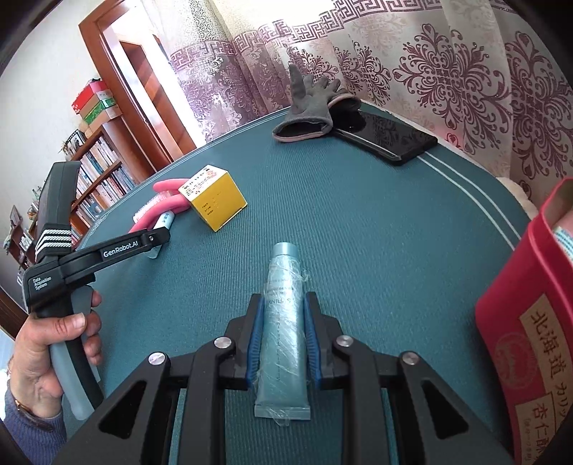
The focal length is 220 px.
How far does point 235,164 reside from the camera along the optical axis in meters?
0.308

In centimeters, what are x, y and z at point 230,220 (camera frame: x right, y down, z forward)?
(-5.3, -2.4, 21.8)

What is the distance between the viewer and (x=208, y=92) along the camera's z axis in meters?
0.402

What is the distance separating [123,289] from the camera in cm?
22.0

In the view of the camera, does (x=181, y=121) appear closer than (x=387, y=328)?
No

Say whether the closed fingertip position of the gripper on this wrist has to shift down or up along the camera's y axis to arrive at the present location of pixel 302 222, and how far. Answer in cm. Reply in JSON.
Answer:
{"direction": "up", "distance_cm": 5.4}

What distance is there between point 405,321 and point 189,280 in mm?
171

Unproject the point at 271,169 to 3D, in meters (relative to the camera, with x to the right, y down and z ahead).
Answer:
(-0.013, -0.091, 0.255)

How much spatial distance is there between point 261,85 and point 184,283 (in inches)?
19.28

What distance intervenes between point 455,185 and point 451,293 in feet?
0.339

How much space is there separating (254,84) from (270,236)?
48.6cm

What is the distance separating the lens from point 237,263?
0.176 m

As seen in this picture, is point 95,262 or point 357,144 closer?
point 95,262

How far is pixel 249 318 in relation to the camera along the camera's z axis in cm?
9.5

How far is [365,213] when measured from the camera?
6.30 inches

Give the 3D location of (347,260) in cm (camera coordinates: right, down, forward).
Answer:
(4.3, 1.1, 14.0)

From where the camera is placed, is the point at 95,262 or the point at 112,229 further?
the point at 112,229

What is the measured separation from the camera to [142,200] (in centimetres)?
39.1

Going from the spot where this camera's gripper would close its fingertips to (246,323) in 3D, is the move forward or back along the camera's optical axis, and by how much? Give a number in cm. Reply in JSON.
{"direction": "back", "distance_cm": 3.7}

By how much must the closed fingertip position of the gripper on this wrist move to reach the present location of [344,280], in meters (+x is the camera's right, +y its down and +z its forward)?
(0.037, -0.014, 0.002)

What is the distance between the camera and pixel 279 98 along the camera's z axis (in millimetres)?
446

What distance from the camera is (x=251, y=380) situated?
0.067m

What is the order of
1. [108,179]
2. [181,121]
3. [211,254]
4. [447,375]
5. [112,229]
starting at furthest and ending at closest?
[181,121] > [108,179] > [112,229] > [211,254] > [447,375]

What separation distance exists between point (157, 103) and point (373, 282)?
2.667 metres

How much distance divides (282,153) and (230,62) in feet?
1.197

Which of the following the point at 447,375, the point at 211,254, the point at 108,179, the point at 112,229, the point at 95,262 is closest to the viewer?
the point at 447,375

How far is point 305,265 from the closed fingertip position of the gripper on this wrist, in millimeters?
34
